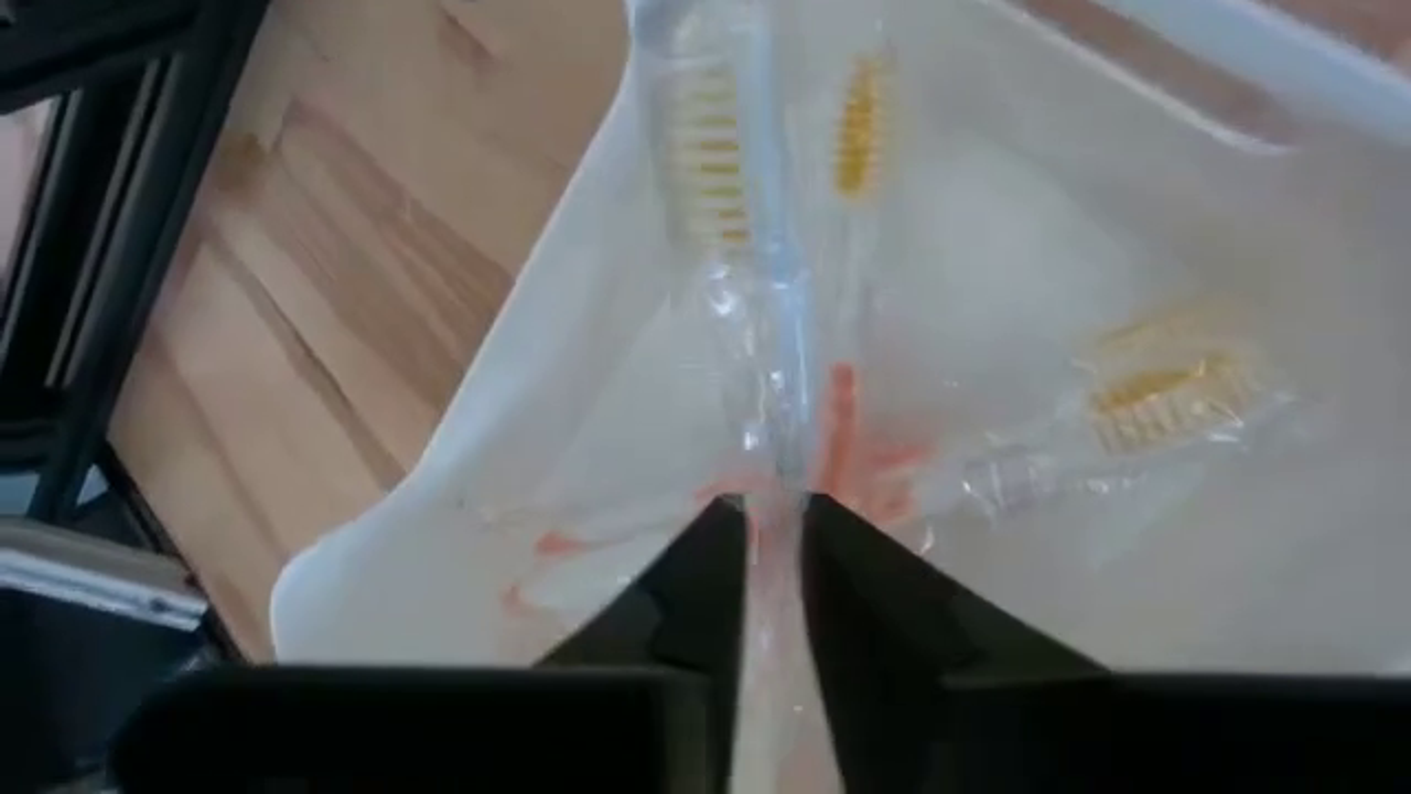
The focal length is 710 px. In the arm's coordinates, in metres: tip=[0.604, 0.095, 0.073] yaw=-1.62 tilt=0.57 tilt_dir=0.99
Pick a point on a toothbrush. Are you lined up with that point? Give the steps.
Toothbrush: at (770, 331)
Spot straight below the gripper: (884, 461)
Offset right in the image: about -0.029 m
Offset up in the image: about 0.031 m
Image right, in the arm's axes = (cos(yaw), sin(yaw)) = (cos(-1.62), sin(-1.62)) = (-0.049, -0.999)
Image up, in the arm's axes = (-sin(yaw), cos(yaw)) = (0.999, -0.049)
Move = offset right * image right + offset up * image up = -0.029 * (-0.049, -0.999) + 0.031 * (0.999, -0.049) = (0.032, 0.027) m
Target = tip + move = (0.604, 0.095) + (0.032, 0.027) = (0.636, 0.122) m
Length of the move = sqrt(0.032^2 + 0.027^2) = 0.042 m
Lined up (within 0.02 m)? 0.042 >= 0.02, so no
